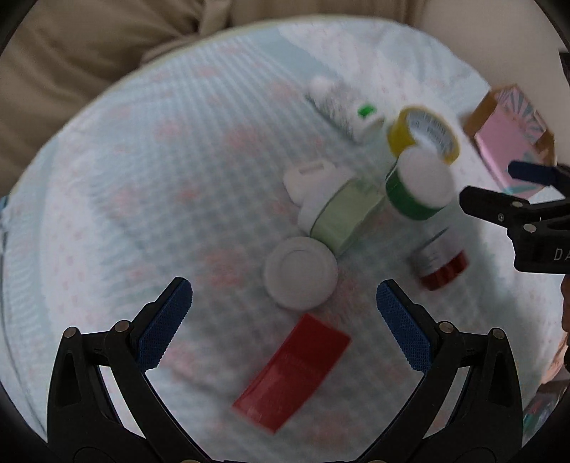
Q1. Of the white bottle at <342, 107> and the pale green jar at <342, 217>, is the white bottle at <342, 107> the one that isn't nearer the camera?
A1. yes

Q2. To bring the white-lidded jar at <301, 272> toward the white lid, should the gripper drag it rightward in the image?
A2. yes

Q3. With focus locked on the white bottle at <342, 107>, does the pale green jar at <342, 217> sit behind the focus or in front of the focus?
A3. in front of the focus

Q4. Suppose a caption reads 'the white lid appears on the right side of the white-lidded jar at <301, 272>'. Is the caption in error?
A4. no

